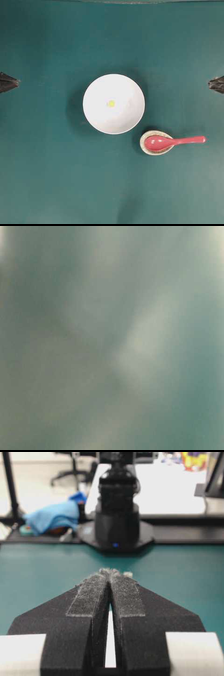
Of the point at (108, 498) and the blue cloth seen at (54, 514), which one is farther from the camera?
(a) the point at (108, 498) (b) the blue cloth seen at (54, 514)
b
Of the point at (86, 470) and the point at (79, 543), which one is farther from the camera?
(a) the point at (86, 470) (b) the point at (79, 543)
a
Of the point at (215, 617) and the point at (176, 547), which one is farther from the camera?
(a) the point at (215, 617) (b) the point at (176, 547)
b
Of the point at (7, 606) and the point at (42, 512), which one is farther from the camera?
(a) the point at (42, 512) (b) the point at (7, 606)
a
